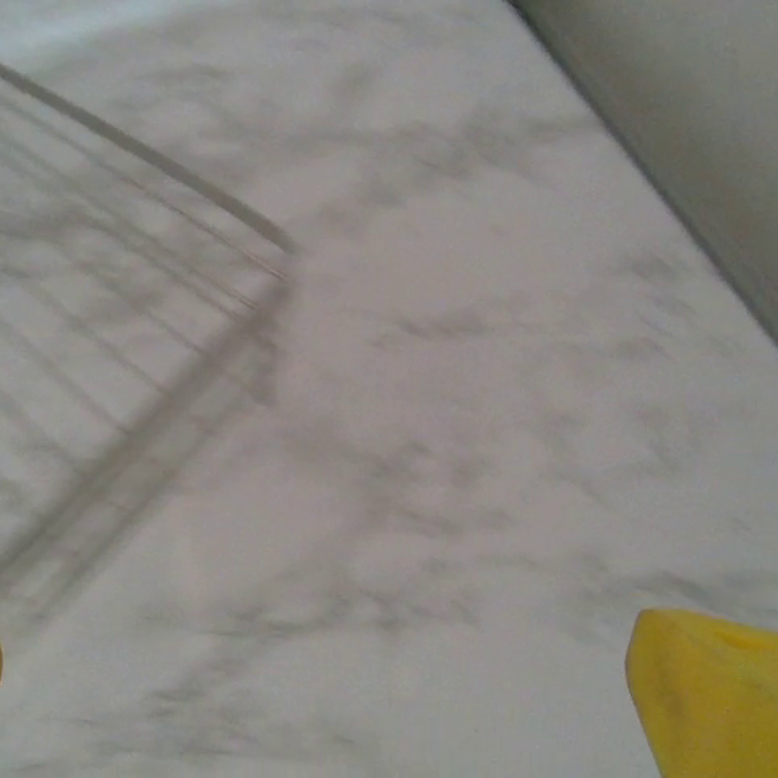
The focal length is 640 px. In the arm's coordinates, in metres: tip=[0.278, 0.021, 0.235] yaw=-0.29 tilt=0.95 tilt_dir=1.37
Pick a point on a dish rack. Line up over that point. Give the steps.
Dish rack: pixel (34, 308)
Going straight down, the gripper lands at: (376, 716)
Gap right in the picture ≈ -0.207 m
Gap up in the picture ≈ 0.233 m
Picture right, in the arm's axes = (cos(yaw), sin(yaw)) = (cos(-0.29), sin(-0.29)) = (0.958, -0.286)
Picture up, in the arm's axes = (-sin(yaw), cos(yaw)) = (0.286, 0.958)
Move = gap right * picture right + gap up * picture up = -0.207 * (0.958, -0.286) + 0.233 * (0.286, 0.958) = (-0.132, 0.282) m
New position = tip + move = (0.278, 0.021) + (-0.132, 0.282) = (0.146, 0.303) m
Distance to move = sqrt((-0.132)^2 + 0.282^2) = 0.311 m
Already lined up (within 0.02 m)? 0.311 >= 0.02, so no
